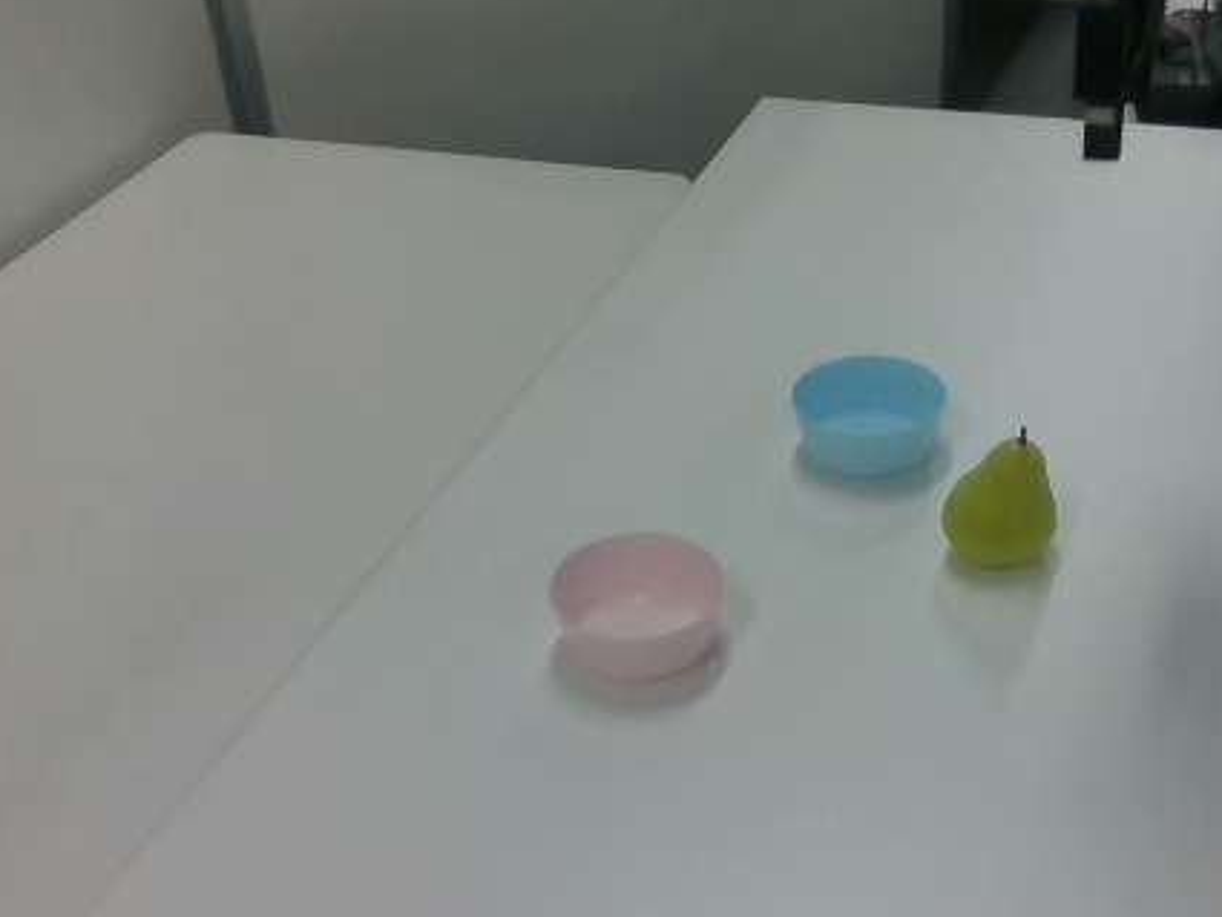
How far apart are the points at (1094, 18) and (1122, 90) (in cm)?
4.5
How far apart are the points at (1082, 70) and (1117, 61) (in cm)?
2.0
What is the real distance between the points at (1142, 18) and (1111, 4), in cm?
4.5
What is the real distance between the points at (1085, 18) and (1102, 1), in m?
0.013
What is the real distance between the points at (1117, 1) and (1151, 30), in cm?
11.5
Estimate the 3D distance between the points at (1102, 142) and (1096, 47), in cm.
6.5
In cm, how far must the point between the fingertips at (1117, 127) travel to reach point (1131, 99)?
4.3
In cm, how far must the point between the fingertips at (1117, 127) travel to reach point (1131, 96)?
4.4
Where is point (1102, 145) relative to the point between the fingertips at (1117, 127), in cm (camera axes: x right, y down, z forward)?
-2.1, 2.2, -4.7
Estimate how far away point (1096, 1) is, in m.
0.977
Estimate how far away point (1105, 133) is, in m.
1.029
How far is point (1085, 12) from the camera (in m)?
0.981
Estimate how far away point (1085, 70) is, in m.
0.997
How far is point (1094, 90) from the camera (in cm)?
99.9
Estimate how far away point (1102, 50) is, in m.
0.986
